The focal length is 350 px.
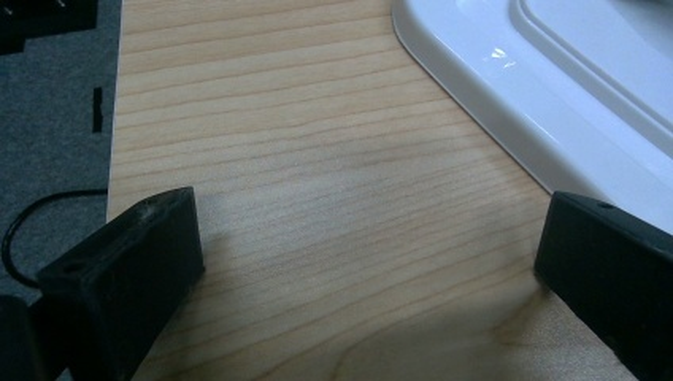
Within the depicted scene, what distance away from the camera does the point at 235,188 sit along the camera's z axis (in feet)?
0.364

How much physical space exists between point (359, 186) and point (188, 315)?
6.3cm

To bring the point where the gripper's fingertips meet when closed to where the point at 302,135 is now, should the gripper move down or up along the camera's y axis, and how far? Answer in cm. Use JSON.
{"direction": "up", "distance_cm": 2.6}

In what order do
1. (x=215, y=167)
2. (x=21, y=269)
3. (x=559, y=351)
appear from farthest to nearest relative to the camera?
(x=21, y=269) → (x=215, y=167) → (x=559, y=351)

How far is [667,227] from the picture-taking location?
9.6cm

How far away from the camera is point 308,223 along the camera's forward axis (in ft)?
0.349

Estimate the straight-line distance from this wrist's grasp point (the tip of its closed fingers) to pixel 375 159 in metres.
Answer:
0.018

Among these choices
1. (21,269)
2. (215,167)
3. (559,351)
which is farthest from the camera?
(21,269)

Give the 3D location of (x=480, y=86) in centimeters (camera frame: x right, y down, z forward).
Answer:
(4.8, -3.5, 11.5)

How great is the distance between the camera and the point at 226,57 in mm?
133

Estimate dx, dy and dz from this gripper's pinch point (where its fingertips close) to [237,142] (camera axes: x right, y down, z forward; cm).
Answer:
(-4.4, -2.4, 0.4)

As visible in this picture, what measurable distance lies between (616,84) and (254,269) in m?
0.139

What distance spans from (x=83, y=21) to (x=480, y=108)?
1.536m

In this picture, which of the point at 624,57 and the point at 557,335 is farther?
the point at 624,57

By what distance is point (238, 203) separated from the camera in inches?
4.29

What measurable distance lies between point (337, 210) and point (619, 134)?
0.328 ft

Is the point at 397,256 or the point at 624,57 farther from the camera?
the point at 624,57

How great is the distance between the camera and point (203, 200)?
0.109 m

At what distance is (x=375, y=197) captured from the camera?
0.110 m

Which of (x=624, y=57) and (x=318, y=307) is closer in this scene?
(x=318, y=307)

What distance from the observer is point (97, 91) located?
3.549 ft

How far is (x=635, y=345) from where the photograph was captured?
62 millimetres

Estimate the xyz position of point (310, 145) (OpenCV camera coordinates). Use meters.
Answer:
(-0.009, -0.016, 0.117)

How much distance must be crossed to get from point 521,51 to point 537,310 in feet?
0.302

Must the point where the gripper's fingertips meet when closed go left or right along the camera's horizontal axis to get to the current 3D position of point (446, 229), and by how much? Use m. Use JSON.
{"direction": "right", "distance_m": 0.024}

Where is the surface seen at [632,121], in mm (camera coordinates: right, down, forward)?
(102, -24, 118)

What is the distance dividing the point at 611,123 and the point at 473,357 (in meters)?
0.094
